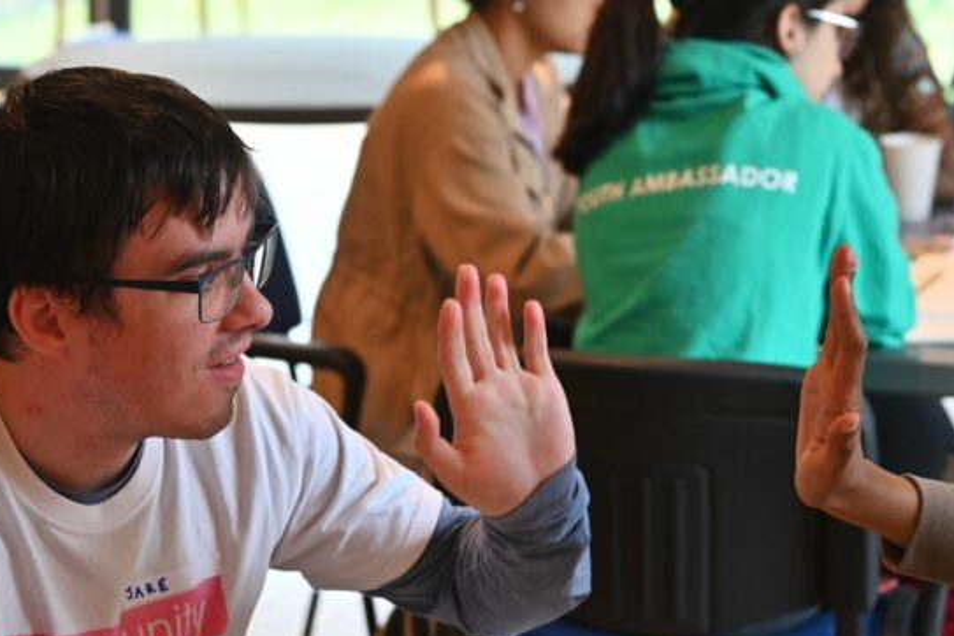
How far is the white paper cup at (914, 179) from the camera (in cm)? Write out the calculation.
Edge pixels: (910, 132), (910, 226)
Actual span ≈ 16.5 cm
Apparent span = 226 - 132 = 94 px
Focal length ≈ 2090 px
Depth = focal length × actual span / apparent span = 2090 × 16.5 / 94 = 366.9 cm
